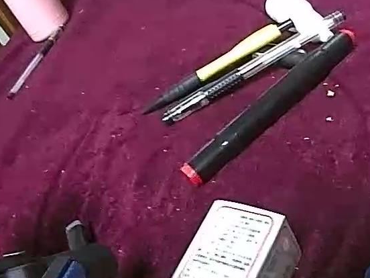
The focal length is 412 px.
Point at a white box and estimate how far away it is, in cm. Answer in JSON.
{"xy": [237, 258], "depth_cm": 15.8}
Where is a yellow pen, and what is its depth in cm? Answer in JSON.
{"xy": [223, 66], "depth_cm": 29.2}
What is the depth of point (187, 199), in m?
0.24
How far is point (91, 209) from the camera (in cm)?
26.4
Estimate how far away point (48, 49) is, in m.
0.51
